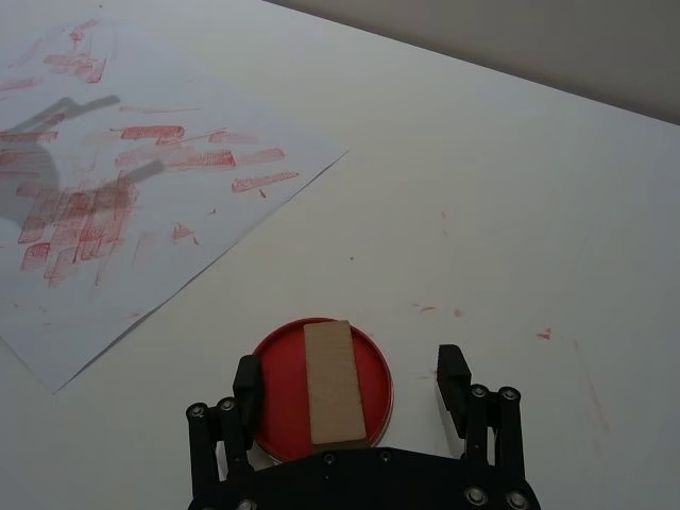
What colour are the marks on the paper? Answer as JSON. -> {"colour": "red"}
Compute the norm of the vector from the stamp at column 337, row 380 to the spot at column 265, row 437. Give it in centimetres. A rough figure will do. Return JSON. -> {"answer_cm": 4}
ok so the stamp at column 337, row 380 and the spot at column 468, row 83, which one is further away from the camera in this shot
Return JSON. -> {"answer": "spot at column 468, row 83"}
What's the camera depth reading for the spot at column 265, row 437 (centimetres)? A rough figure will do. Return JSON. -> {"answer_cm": 16}
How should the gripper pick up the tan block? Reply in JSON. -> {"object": "tan block", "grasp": "close the fingers on its two long sides", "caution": "lift straight up to avoid dragging the dish beneath it"}
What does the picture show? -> A black two-fingered gripper is over a white table, near a tan block resting on a round dish, with a marked sheet of paper to the left.
